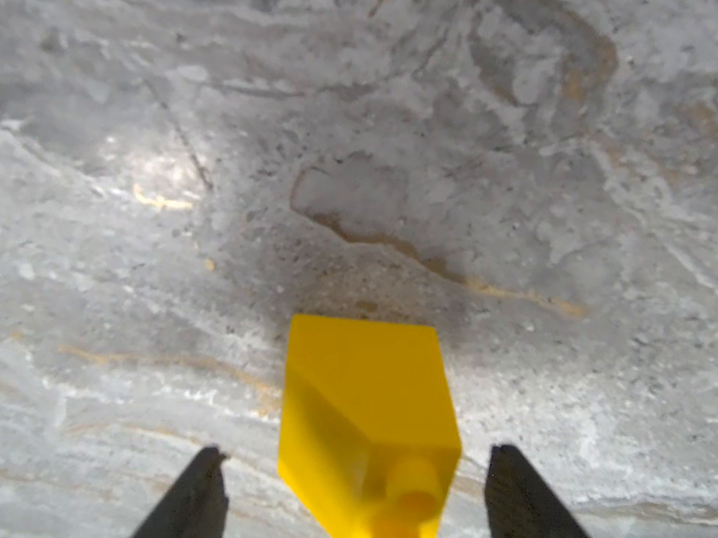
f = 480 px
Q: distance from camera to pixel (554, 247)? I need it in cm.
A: 9.9
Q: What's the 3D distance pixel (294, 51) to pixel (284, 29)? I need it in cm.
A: 0.4
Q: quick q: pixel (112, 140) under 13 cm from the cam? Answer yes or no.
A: Yes.
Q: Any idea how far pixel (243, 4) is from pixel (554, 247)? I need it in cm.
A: 7.3
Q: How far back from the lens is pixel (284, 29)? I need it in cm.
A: 7.5
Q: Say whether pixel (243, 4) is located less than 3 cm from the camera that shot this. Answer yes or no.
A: No.
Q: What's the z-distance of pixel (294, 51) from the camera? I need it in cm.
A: 7.7
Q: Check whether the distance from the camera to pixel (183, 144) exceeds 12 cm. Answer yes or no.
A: No.
